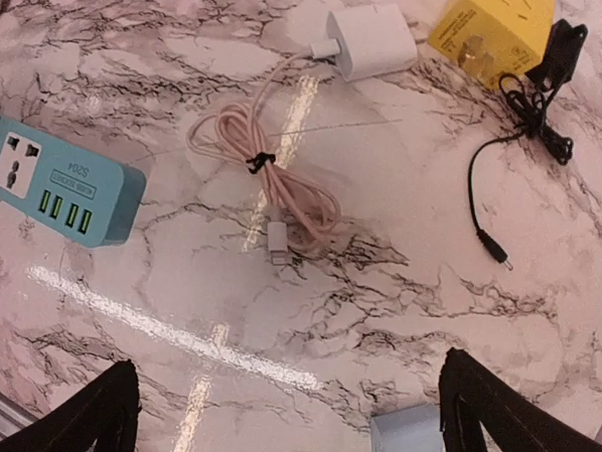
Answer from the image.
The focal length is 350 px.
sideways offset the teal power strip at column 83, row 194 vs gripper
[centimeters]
Measured sideways from the fingers, the position of the teal power strip at column 83, row 194 is 10.8 cm to the left.
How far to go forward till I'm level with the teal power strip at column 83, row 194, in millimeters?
Looking down the gripper's axis, the fingertips are behind the teal power strip at column 83, row 194 by 92 mm.
